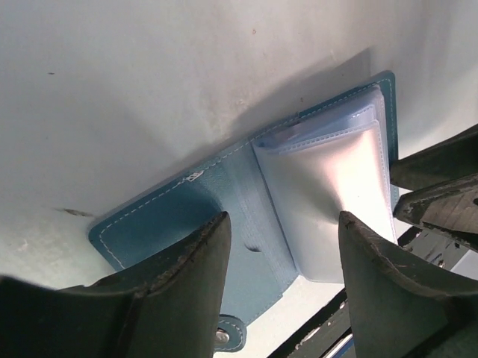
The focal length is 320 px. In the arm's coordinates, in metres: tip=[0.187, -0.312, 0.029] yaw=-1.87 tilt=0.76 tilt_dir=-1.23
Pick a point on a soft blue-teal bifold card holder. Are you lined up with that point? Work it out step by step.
Soft blue-teal bifold card holder: at (242, 183)
Going straight down, the gripper lands at: (258, 200)
Gap right in the picture ≈ -0.008 m
Gap up in the picture ≈ 0.012 m
Picture right, in the arm's axes = (cos(yaw), sin(yaw)) = (cos(-1.87), sin(-1.87)) = (-0.295, -0.956)
Picture up, in the arm's axes = (-sin(yaw), cos(yaw)) = (0.956, -0.295)
Move = gap right × picture right + gap up × picture up = -0.008 × (-0.295, -0.956) + 0.012 × (0.956, -0.295) = (0.014, 0.004) m
Target = tip + move = (0.187, -0.312) + (0.014, 0.004) = (0.201, -0.308) m
Length of the move = √(0.014² + 0.004²) = 0.015 m
Lined up (within 0.02 m)? 0.015 < 0.02, so yes
